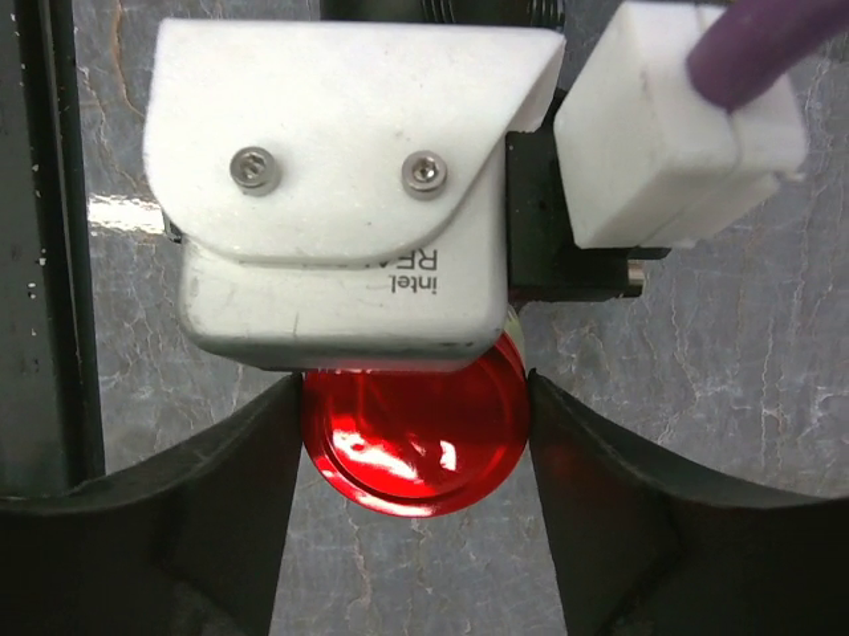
the red lid range from camera:
140 mm
